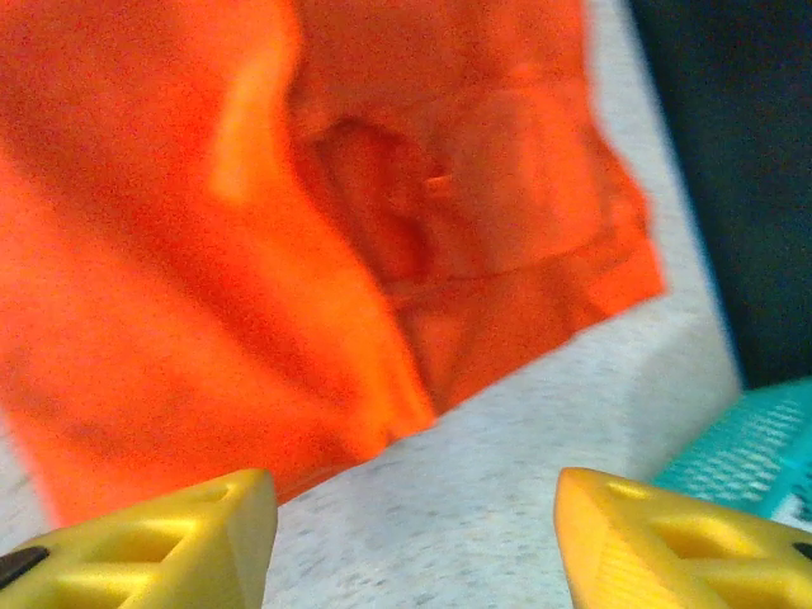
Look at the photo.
Q: Horizontally speaking, is the teal basket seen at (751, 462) right of the tool tip?
A) No B) Yes
A: B) Yes
Q: how far till the fingertips are even with the teal basket
A) 154 mm B) 244 mm C) 616 mm D) 388 mm
A: A) 154 mm
Q: Check: the orange cloth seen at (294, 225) lies to the left of the end effector?
A) No B) Yes
A: B) Yes
Q: Measured only along the gripper's pointing direction, how far away from the fingertips is the orange cloth?
A) 458 mm B) 852 mm C) 133 mm D) 247 mm
A: C) 133 mm
Q: up or down, gripper frame, gripper line to the orange cloth, how far
Measure in mm.
A: up by 12 mm
